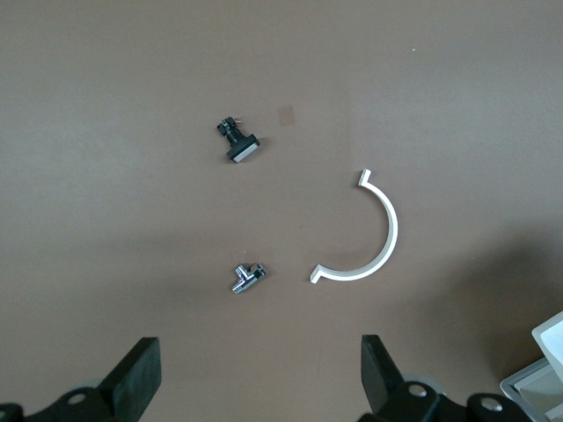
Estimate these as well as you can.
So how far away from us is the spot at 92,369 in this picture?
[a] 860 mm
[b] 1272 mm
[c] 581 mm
[c] 581 mm
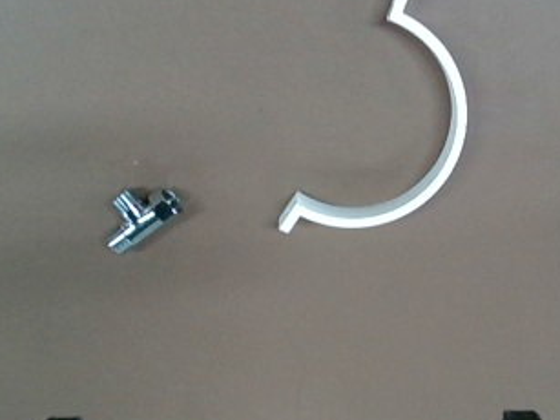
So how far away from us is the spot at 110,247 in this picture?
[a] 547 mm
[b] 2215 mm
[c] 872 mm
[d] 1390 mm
[a] 547 mm
